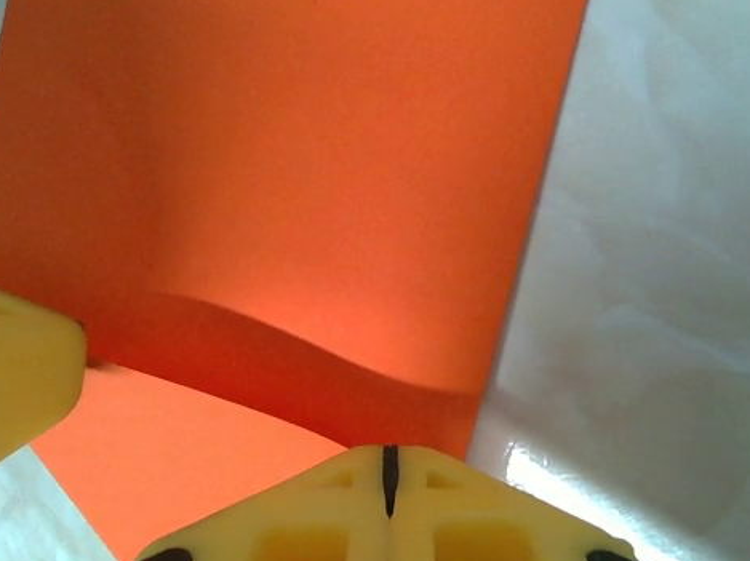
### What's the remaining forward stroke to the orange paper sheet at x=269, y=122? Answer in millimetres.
51 mm

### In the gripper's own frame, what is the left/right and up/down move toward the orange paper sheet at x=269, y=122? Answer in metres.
left by 0.023 m, up by 0.041 m

